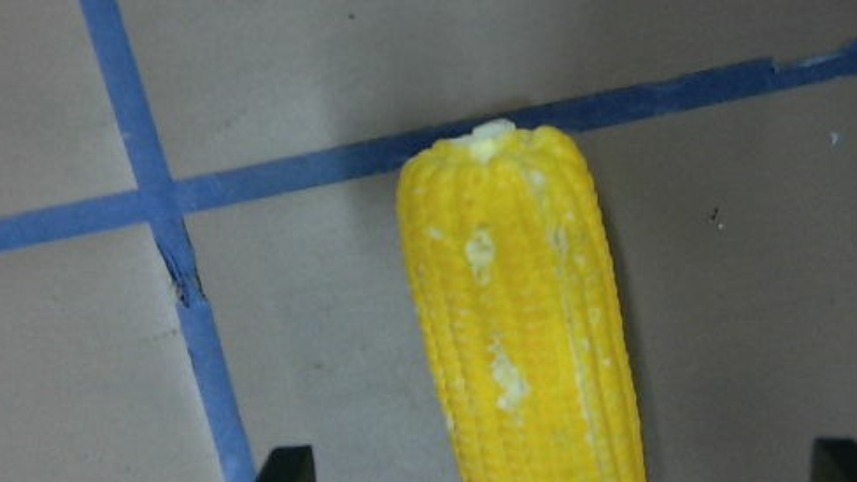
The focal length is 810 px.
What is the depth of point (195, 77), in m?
0.221
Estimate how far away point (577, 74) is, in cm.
22.2
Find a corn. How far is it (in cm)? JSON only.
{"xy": [507, 251], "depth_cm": 18.3}
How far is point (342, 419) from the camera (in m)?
0.243
